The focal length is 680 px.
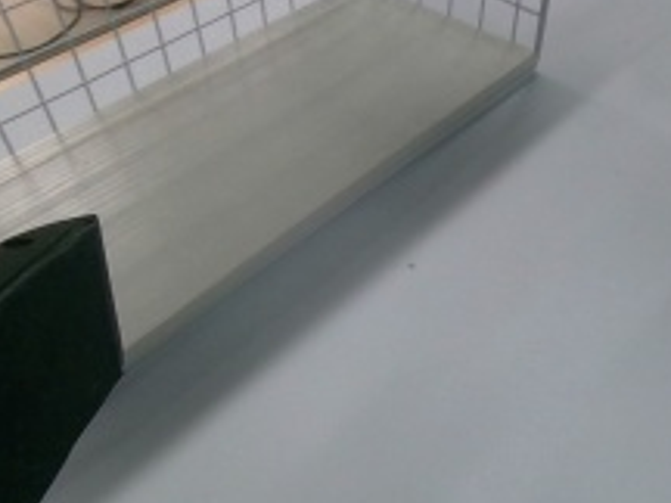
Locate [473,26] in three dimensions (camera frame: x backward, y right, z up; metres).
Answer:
(-0.431, 0.089, 0.145)

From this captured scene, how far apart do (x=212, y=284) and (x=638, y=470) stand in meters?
0.184

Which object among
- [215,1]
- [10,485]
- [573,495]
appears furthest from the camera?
[215,1]

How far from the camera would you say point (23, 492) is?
76 mm

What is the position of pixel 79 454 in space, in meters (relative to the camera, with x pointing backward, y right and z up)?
(-0.257, -0.095, -0.076)

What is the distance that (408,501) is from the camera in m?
0.236

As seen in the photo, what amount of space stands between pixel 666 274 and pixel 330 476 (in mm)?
178

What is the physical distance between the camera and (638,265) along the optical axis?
0.305 metres

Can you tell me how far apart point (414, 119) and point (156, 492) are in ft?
0.740

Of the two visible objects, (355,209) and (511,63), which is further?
(511,63)

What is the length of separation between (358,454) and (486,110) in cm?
22.5

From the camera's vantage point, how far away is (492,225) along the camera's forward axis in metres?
0.328

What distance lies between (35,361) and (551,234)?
28.0 cm

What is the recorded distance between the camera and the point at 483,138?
37.5cm

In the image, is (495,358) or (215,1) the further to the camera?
(215,1)

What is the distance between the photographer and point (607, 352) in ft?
0.896

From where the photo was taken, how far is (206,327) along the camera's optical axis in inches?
11.60

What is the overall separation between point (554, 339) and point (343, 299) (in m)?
0.093

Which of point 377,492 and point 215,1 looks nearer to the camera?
point 377,492

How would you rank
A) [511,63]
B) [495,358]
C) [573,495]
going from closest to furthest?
[573,495]
[495,358]
[511,63]

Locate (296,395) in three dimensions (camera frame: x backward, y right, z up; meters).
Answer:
(-0.269, -0.015, -0.057)

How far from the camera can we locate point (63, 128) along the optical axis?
385 mm

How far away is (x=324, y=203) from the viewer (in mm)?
323
